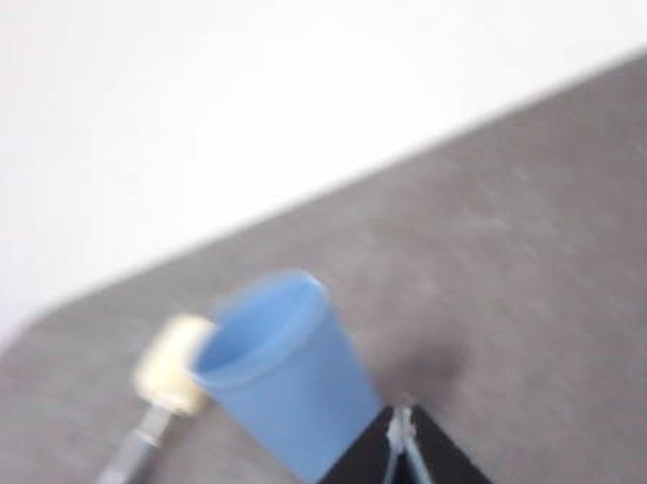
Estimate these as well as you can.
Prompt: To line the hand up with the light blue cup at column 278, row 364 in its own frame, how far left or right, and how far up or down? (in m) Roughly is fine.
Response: Left: 0.06 meters, down: 0.07 meters.

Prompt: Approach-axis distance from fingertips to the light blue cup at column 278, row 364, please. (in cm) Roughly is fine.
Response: 16 centimeters.

